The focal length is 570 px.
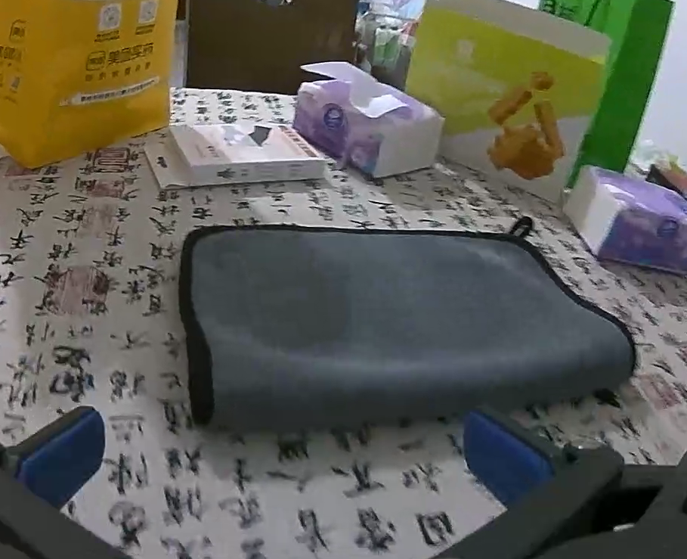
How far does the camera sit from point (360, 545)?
24.0 cm

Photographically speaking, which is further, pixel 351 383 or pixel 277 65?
pixel 277 65

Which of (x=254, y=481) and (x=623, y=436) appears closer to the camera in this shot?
(x=254, y=481)

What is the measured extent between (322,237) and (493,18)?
1.092 ft

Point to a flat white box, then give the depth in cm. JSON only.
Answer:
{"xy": [239, 154], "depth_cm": 49.6}

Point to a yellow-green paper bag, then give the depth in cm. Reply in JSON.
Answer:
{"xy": [507, 94], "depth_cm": 57.3}

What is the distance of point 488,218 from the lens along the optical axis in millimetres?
543

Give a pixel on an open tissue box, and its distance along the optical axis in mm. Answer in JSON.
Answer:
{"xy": [364, 125], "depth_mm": 535}

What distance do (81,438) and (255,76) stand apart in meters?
1.224

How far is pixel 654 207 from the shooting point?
491mm

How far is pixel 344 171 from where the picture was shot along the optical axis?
560mm

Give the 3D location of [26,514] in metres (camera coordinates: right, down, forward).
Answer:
(-0.044, 0.034, 0.066)

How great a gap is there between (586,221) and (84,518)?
1.681 feet

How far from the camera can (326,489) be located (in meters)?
0.263

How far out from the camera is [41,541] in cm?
6.0

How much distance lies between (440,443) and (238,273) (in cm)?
16.9

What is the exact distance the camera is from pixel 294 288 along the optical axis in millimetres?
366

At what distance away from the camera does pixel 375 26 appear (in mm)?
1934

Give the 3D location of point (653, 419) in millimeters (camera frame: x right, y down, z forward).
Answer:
(221, 98, 347)

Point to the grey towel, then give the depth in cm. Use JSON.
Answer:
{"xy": [387, 320], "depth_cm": 35.5}

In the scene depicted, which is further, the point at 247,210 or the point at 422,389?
the point at 247,210
